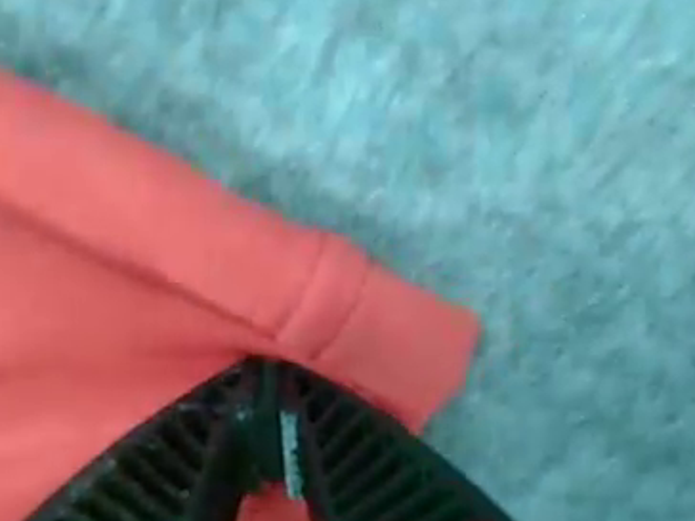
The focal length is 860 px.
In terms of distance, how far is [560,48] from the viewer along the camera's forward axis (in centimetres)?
11.3

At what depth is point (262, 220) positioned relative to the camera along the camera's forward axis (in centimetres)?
11.5

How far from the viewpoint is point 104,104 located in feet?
0.363

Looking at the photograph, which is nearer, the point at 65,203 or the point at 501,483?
the point at 65,203

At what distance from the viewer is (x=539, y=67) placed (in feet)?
0.373

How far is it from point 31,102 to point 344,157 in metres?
0.041

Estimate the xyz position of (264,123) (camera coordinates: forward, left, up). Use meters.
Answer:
(0.113, 0.011, 0.018)

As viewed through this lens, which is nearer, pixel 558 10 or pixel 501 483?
pixel 558 10

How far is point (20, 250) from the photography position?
117mm

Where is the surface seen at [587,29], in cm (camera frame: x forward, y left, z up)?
(11.3, -3.0, 2.9)

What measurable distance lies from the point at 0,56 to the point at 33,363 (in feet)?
0.141

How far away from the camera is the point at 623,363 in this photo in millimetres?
130

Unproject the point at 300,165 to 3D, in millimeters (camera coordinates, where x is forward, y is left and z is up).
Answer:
(115, 6, 13)

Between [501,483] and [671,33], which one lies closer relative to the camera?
[671,33]

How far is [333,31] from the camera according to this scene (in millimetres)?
110

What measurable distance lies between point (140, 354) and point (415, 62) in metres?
0.056

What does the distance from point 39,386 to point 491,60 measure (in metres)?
0.078

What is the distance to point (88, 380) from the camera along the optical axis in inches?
4.88

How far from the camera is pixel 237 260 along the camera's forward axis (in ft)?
0.380
